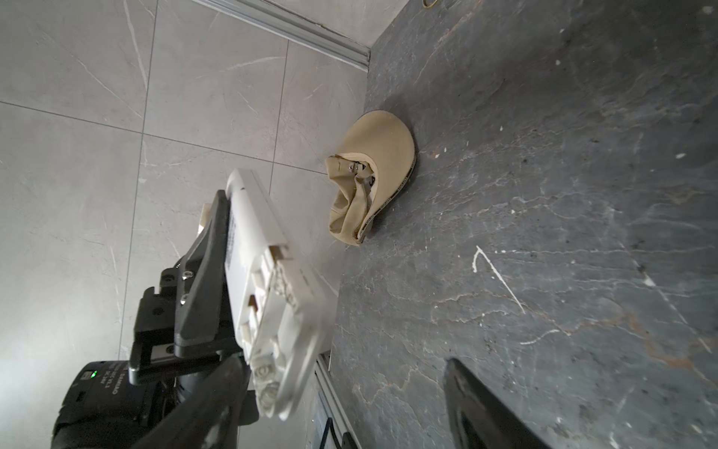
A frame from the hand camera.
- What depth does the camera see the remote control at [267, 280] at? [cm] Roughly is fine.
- 8 centimeters
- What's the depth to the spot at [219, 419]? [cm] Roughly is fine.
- 8 centimeters
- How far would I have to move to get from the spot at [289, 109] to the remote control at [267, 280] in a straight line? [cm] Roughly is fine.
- 58 centimeters
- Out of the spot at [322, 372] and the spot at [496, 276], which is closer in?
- the spot at [496, 276]
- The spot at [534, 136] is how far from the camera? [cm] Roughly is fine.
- 22 centimeters
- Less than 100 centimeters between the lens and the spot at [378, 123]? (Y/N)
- Y
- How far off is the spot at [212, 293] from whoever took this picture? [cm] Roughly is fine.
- 14 centimeters
